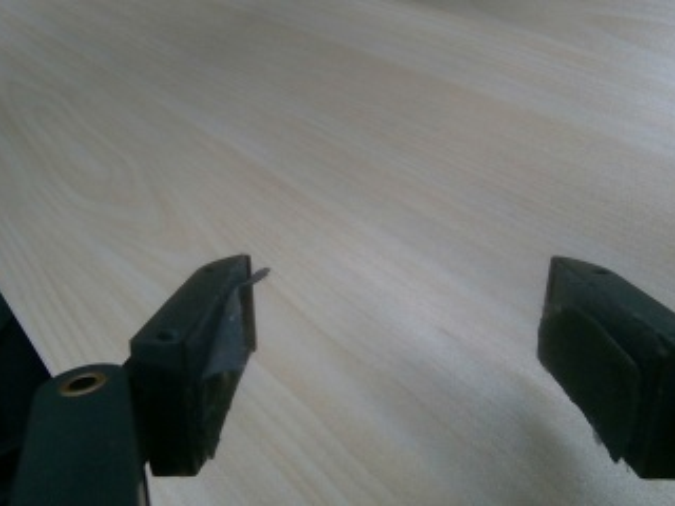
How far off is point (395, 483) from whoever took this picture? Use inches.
The camera is 4.6 inches from point (395, 483).
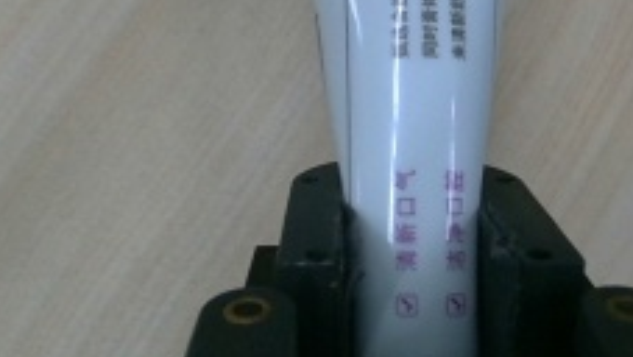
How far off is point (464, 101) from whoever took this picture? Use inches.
The camera is 3.4 inches from point (464, 101).
